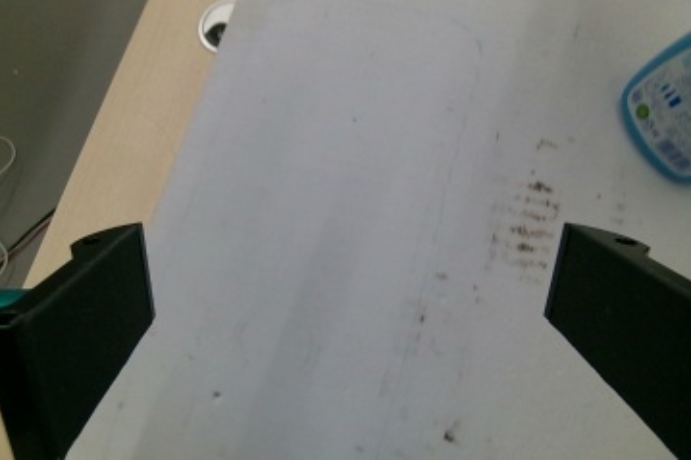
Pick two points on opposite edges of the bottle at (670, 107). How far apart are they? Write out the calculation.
True span ≈ 8.4 cm
Edge pixels: (670, 47), (670, 178)
Span in the image = 178 − 47 = 131 px
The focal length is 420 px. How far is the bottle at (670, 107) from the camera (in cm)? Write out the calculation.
Distance = focal length × true span ÷ span in the image = 420 × 8.4 ÷ 131 = 26.9 cm
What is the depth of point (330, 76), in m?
0.33
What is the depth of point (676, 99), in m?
0.26
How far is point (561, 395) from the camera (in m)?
0.27
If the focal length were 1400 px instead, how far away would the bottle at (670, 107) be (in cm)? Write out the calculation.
Distance = focal length × true span ÷ span in the image = 1400 × 8.4 ÷ 131 = 89.8 cm
